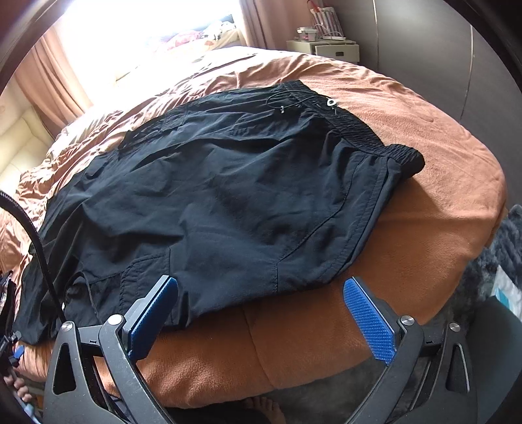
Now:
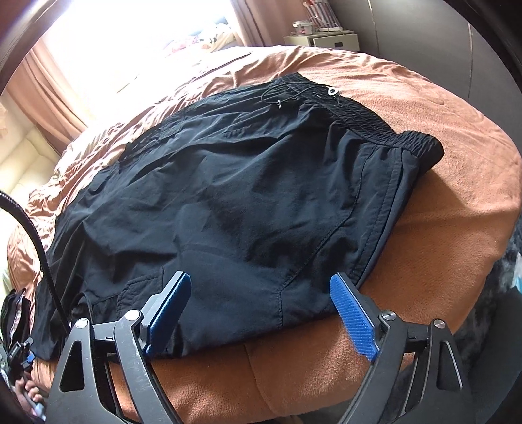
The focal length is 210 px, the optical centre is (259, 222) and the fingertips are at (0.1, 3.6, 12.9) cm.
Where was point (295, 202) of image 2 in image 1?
[293, 195]
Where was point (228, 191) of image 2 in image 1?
[235, 181]
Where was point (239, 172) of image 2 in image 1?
[245, 166]
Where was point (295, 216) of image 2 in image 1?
[293, 205]
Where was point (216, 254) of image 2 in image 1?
[221, 234]
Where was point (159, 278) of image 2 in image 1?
[165, 256]
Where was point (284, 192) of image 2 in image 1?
[284, 186]
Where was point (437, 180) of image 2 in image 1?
[417, 187]
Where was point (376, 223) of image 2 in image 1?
[363, 214]
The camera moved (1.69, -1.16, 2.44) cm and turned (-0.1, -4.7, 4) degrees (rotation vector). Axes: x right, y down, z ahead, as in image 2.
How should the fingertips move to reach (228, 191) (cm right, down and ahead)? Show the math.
Same point in image 1: (235, 181)
Lens distortion: small
Without the rotation = (235, 181) rotated by (0.1, 4.7, -4) degrees = (250, 182)
Disparity in x = 250 - 228 = 22 px
Pixels from centre = 250 - 259 = -9 px
Depth = (focal length * move right - pixels from centre * move ahead) / disparity = (210 * 1.69 - (-9) * 2.44) / 22 = (354.9 - (-21.96)) / 22 = 376.86 / 22 = 17.1 cm
Right of the camera = (x - centre x) * depth / focal length = (228 - 259) * 17.1 / 210 = -2.5 cm
Down from the camera = (y - centre y) * depth / focal length = (191 - 222) * 17.1 / 210 = -2.5 cm
From the fingertips = (right, down, depth) - fingertips = (-2.5, -2.5, 17.1) - (0.1, 3.6, 12.9) = (-2.6, -6.1, 4.2) cm
Between the fingers? no
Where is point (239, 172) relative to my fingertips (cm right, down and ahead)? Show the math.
Same point in image 1: (245, 166)
Lens distortion: small
Without the rotation = (245, 166) rotated by (0.1, 4.7, -4) degrees = (258, 166)
Disparity in x = 258 - 239 = 19 px
Pixels from centre = 258 - 259 = -1 px
Depth = (focal length * move right - pixels from centre * move ahead) / disparity = (210 * 1.69 - (-1) * 2.44) / 19 = (354.9 - (-2.44)) / 19 = 357.34 / 19 = 18.8 cm
Right of the camera ≈ -1.9 cm
Down from the camera ≈ -4.6 cm
From the fingertips = (right, down, depth) - fingertips = (-1.9, -4.6, 18.8) - (0.1, 3.6, 12.9) = (-2.0, -8.2, 5.9) cm
Between the fingers? no
